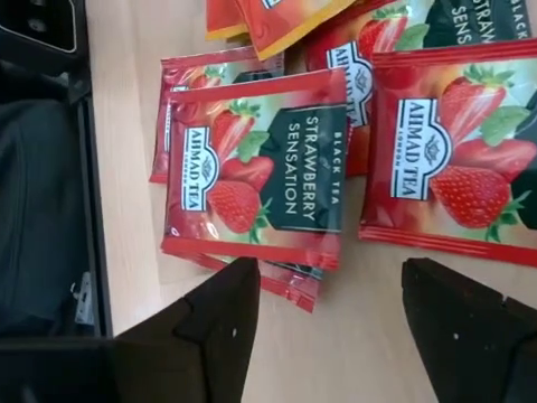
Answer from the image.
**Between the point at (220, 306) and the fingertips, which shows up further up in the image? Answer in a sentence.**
The fingertips are further up in the image.

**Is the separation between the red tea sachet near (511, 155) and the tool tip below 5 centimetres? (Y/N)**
N

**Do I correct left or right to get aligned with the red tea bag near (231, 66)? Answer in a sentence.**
The red tea bag near (231, 66) is positioned to the gripper's left.

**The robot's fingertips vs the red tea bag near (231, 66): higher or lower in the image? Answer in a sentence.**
In the image, the robot's fingertips appear lower than the red tea bag near (231, 66).

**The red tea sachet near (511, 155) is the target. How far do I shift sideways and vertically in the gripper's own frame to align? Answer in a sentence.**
The in-plane displacement from the gripper axis to the red tea sachet near (511, 155) amounts to 5.2 centimetres to the right and 3.2 centimetres up.

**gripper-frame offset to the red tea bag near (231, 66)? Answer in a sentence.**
In the tool frame, the offset from the fingertips to the red tea bag near (231, 66) is 4.0 centimetres to the left, 5.6 centimetres up and 7.7 centimetres forward.

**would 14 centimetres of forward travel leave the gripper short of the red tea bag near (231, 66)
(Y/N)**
N

